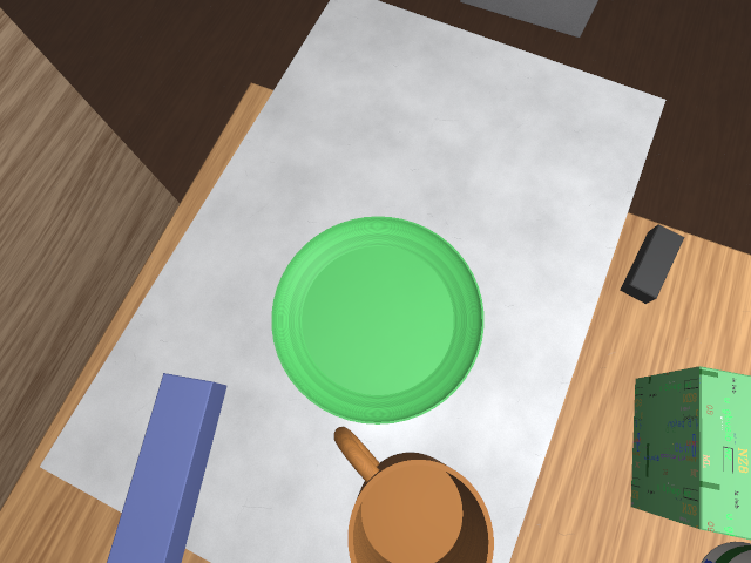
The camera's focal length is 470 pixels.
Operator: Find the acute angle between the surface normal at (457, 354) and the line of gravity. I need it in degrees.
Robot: 29°
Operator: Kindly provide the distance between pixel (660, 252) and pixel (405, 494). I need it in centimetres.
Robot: 25.7 cm
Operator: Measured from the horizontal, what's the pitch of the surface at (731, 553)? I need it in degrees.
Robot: 90°
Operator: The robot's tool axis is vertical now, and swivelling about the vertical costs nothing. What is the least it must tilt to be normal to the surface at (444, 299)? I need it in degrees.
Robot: 1°
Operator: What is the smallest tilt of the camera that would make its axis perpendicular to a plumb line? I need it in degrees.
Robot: 73°
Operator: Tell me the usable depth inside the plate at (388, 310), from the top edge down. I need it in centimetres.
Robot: 1.3 cm
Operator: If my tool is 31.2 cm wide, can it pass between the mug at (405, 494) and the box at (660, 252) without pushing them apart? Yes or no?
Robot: No
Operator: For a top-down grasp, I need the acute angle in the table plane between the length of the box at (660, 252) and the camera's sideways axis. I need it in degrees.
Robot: 58°
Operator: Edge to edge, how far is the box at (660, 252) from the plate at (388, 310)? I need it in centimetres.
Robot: 11.0 cm
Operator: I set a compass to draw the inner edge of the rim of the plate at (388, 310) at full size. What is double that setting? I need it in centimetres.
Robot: 15.2 cm
